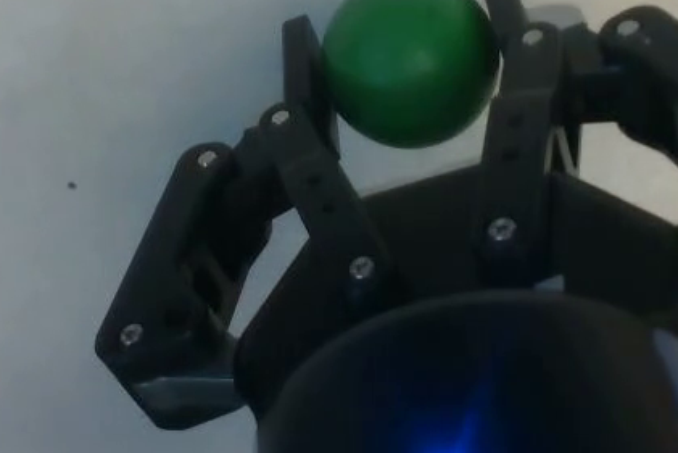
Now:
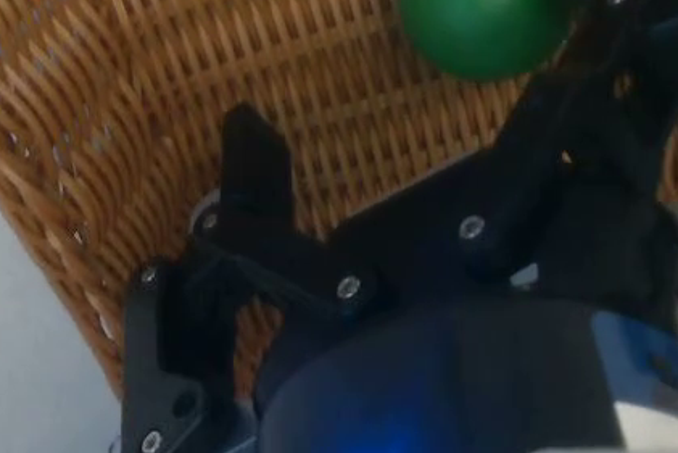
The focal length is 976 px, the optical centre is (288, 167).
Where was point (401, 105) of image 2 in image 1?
out of view
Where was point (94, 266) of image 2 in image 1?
out of view
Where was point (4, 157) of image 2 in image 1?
out of view
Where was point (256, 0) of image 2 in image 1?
out of view
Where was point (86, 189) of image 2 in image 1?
out of view
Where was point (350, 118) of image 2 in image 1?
out of view
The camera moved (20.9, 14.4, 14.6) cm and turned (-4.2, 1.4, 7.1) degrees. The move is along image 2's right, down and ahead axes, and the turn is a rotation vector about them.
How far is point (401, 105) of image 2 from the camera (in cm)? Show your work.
In image 1: out of view, so can't triangulate
Depth by eye: about 29.4 cm
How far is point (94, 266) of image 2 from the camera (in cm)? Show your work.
In image 1: out of view, so can't triangulate
Depth by eye: about 27.1 cm
